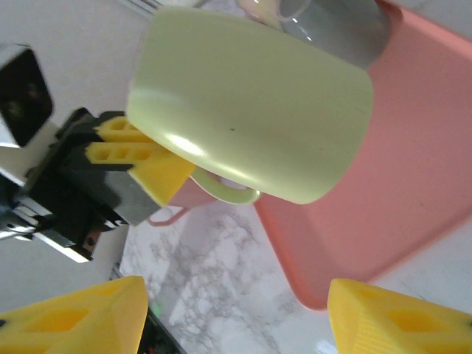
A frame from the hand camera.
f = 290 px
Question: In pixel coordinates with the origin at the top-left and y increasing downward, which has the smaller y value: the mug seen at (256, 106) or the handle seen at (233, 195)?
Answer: the mug

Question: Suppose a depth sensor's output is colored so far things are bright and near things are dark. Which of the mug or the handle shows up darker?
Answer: the mug

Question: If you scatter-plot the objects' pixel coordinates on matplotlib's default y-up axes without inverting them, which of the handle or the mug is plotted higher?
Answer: the handle

